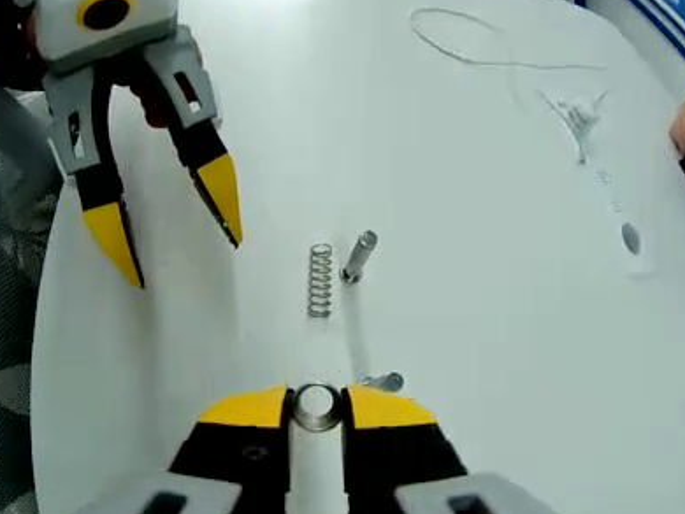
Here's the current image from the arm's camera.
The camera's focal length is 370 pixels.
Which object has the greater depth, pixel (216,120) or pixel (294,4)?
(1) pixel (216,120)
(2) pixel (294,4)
2
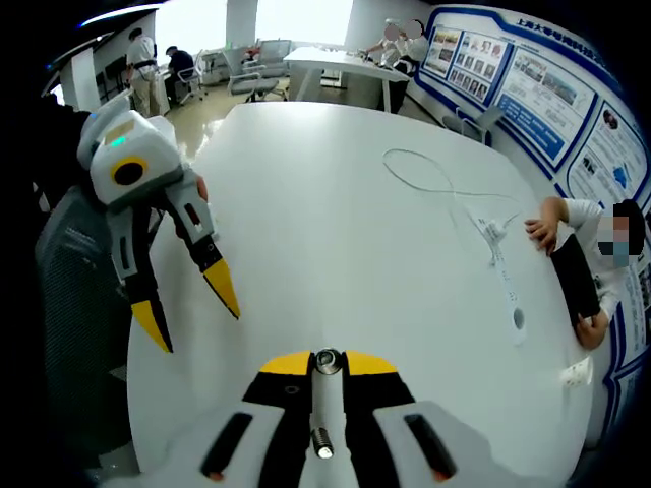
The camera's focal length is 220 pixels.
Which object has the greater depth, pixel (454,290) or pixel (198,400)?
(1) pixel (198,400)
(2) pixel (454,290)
2
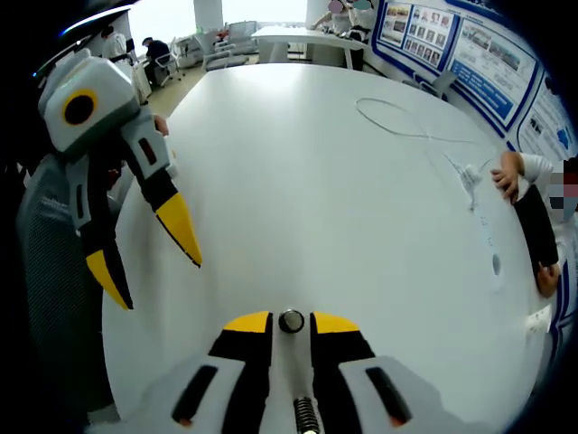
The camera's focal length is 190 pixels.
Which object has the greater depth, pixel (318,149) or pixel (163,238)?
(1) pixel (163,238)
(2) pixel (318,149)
2
